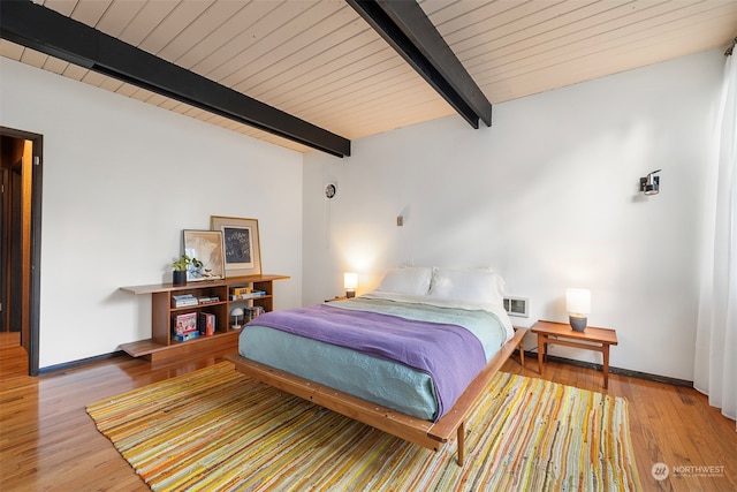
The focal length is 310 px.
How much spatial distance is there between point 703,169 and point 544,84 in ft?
4.83

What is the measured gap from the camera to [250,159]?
14.5ft

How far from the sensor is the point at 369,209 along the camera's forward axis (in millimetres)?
4465

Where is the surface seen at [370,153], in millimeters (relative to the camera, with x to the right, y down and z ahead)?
(25, -1318, 4480)

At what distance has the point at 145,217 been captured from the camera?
340 cm

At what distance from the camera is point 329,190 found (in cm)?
488

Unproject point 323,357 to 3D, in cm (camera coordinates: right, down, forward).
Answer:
(-29, 71, 198)

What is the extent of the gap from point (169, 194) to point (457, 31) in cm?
335

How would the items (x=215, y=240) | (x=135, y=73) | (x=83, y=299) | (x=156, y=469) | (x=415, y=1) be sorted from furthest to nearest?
(x=215, y=240)
(x=83, y=299)
(x=135, y=73)
(x=415, y=1)
(x=156, y=469)

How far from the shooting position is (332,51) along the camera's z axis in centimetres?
250

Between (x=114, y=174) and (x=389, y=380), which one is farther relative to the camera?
(x=114, y=174)

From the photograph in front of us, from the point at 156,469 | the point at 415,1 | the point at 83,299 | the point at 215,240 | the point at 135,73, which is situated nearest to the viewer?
the point at 156,469

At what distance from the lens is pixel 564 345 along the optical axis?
2.81m

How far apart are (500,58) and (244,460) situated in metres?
3.38

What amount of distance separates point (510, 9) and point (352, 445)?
115 inches

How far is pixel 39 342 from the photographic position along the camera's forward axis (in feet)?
9.02

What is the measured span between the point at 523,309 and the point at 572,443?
1568 millimetres

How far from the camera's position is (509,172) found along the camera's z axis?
339 cm

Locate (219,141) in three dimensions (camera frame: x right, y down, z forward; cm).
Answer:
(-192, -135, 404)

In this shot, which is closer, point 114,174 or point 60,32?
point 60,32

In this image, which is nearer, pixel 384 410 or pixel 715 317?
pixel 384 410

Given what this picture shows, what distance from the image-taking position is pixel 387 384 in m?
1.72

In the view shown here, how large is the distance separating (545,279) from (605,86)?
6.17 feet
